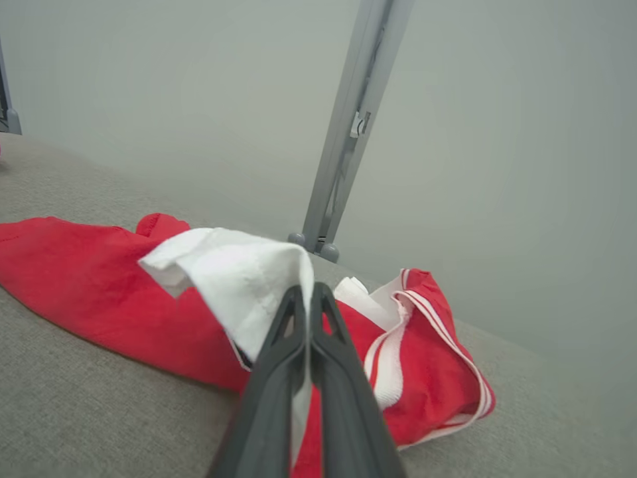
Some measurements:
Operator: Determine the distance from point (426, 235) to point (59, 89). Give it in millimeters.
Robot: That's roughly 939 millimetres.
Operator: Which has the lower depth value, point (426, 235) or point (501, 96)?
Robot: Point (501, 96) is in front.
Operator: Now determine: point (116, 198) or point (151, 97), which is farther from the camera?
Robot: I think point (151, 97).
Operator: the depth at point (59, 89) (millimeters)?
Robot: Maybe 801 millimetres.
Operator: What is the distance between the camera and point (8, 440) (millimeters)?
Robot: I'd estimate 140 millimetres.
